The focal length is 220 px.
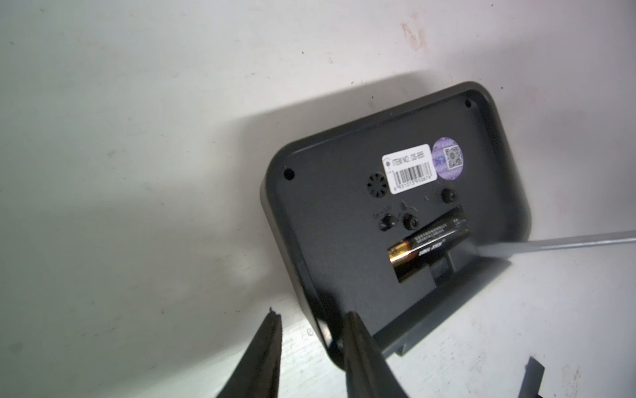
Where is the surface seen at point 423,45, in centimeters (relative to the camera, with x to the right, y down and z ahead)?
(8.5, -10.9, 17.3)

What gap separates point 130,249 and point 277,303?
0.077 meters

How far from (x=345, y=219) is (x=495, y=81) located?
0.202 m

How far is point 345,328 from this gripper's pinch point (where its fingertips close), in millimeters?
14

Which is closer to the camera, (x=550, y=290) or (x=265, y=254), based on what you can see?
(x=265, y=254)

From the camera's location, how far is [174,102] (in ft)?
0.380

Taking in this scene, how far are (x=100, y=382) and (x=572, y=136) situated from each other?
40.6 centimetres

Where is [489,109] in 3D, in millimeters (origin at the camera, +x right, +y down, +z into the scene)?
(106, -49, 135)

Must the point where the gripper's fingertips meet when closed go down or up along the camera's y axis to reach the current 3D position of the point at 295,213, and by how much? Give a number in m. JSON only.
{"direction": "up", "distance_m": 0.043}

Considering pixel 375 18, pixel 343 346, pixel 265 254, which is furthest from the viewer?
pixel 375 18

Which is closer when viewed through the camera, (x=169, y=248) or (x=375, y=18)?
(x=169, y=248)

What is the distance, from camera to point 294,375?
12.6cm

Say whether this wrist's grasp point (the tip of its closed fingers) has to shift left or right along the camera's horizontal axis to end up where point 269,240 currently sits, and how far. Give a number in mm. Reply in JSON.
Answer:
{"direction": "left", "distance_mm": 26}

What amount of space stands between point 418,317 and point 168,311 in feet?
0.400

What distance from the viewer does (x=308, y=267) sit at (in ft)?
0.318

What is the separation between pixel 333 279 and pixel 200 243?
70mm

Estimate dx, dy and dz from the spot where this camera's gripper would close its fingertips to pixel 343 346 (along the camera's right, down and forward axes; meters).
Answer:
(0.013, 0.011, 0.002)

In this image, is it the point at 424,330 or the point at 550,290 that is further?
the point at 550,290

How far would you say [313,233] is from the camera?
0.099 m

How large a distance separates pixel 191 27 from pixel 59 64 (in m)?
0.062

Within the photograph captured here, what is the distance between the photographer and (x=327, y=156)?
0.343ft

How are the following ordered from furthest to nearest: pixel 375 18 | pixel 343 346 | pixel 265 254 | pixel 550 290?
pixel 550 290 → pixel 375 18 → pixel 265 254 → pixel 343 346

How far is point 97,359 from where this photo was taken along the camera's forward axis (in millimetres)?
99

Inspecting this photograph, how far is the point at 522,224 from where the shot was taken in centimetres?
13.6

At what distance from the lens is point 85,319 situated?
3.90 inches

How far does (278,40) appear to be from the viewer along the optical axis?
13.6cm

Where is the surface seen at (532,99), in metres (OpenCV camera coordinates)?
(0.209, -0.087, 0.212)
